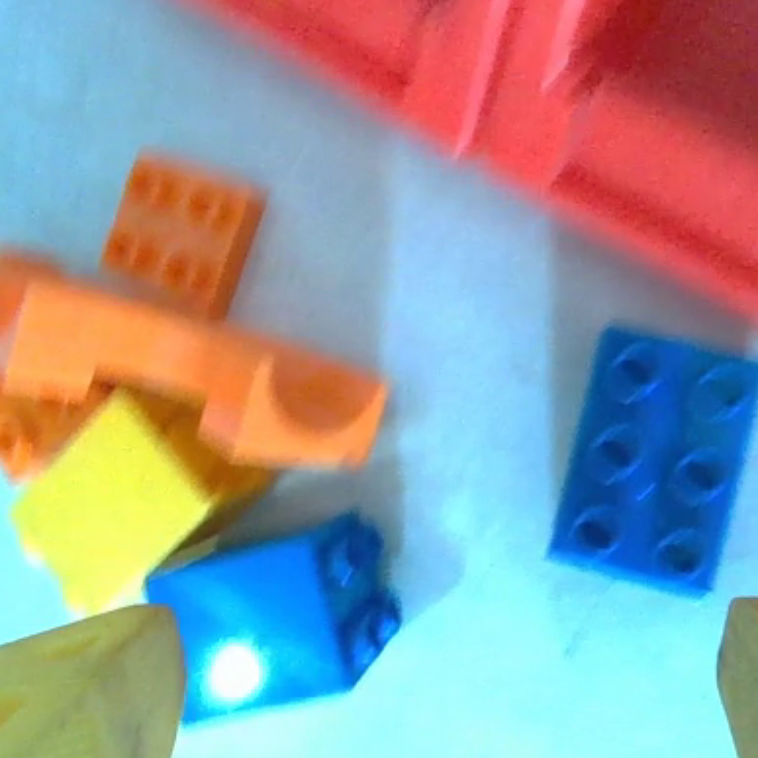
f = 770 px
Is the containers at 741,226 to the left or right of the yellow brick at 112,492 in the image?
right

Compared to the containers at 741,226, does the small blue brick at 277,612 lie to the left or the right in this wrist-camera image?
left

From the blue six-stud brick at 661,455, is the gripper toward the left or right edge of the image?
left

